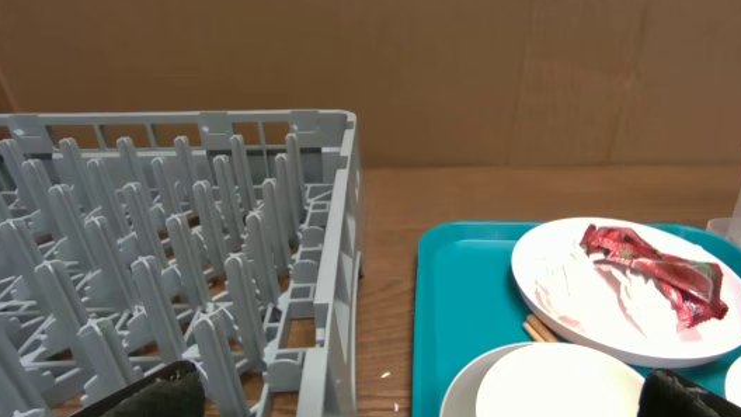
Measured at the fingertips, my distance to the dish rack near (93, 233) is 29.8 cm.
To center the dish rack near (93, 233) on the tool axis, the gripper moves 21.8 cm left and 6.3 cm down.
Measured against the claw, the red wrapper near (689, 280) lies right.
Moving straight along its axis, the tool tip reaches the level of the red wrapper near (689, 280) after 21.5 cm.
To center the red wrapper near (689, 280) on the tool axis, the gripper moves 19.8 cm right and 11.2 cm down.
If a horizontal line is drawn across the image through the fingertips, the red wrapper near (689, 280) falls above it.
